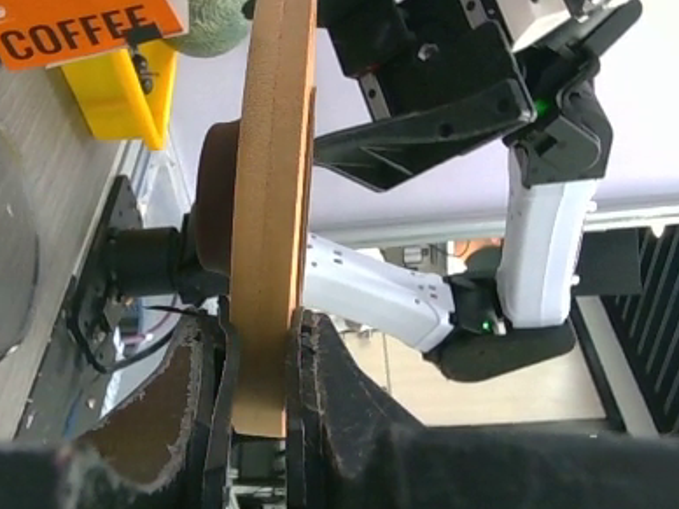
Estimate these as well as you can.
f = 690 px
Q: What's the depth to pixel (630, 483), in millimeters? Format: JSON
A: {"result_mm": 35}
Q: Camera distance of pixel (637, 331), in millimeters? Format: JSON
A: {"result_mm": 4380}
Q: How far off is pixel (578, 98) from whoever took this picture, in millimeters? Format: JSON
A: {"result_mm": 483}
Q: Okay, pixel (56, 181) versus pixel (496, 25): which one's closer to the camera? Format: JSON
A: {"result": "pixel (496, 25)"}
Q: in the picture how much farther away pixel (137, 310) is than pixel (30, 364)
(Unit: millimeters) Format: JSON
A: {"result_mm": 220}
